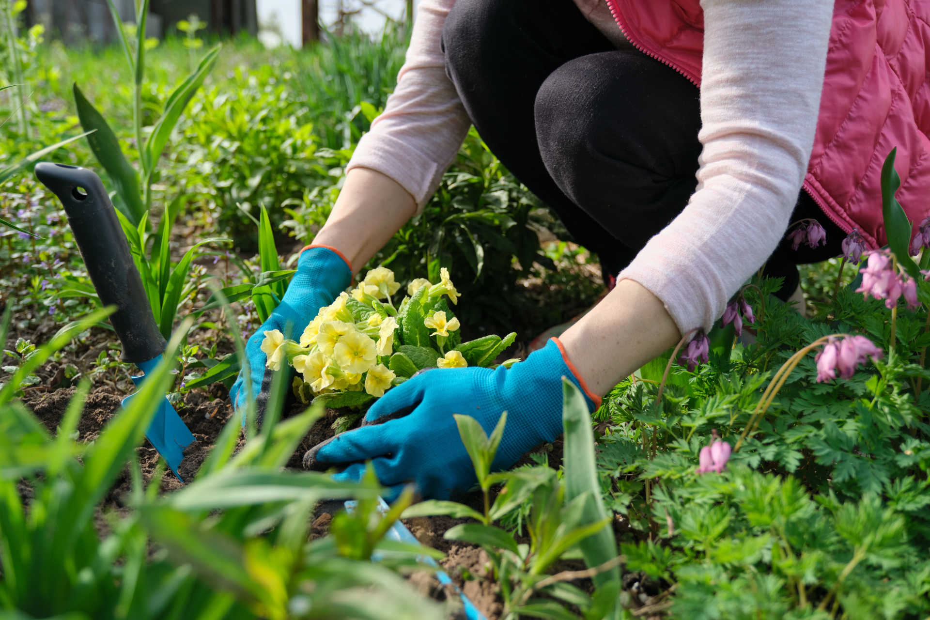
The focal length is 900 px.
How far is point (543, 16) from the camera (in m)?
0.857
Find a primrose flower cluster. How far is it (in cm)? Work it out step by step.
Position in the image: (377, 337)
Edges: (267, 364), (501, 339)
Size in pixels = √((501 − 267)² + (364 − 339)²) = 235 px
Real size ≈ 19.1 cm
Depth = focal length × real size / size in pixels = 900 × 19.1 / 235 = 73.1 cm
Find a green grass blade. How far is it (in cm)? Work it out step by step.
Position in the image: (586, 485)
Edges: (564, 378), (614, 596)
Size in pixels = √((614 − 564)² + (596 − 378)²) = 224 px
Real size ≈ 13.3 cm
Depth = focal length × real size / size in pixels = 900 × 13.3 / 224 = 53.4 cm
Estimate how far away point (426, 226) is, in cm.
98.7
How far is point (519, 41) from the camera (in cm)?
85.4
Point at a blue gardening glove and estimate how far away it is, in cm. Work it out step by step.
Position in the image: (432, 427)
Edges: (307, 467), (578, 380)
Size in pixels = √((578 − 307)² + (467 − 380)²) = 285 px
Real size ≈ 20.1 cm
Depth = focal length × real size / size in pixels = 900 × 20.1 / 285 = 63.5 cm
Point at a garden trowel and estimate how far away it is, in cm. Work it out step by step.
Position in the image: (116, 290)
Edges: (63, 164), (178, 477)
Size in pixels = √((178 − 63)² + (477 − 164)²) = 333 px
Real size ≈ 24.8 cm
Depth = focal length × real size / size in pixels = 900 × 24.8 / 333 = 67.0 cm
